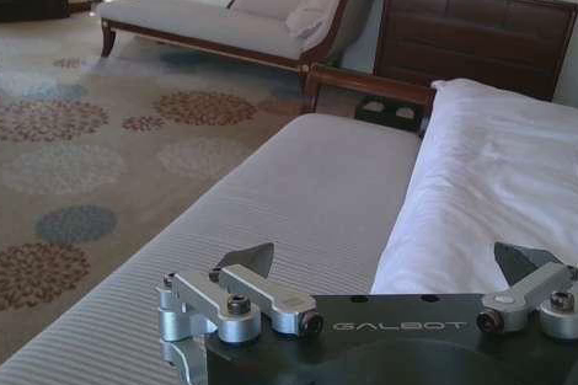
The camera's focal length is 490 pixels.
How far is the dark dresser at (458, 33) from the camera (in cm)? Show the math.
True size ≈ 113.6 cm
Edges: (381, 23), (565, 49)
Size in pixels = √((565 - 381)² + (49 - 23)²) = 186 px
Depth = focal length × true size / size in pixels = 490 × 113.6 / 186 = 299.3 cm
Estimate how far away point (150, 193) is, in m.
1.883
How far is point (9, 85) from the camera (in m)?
2.671
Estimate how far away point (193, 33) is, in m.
3.204
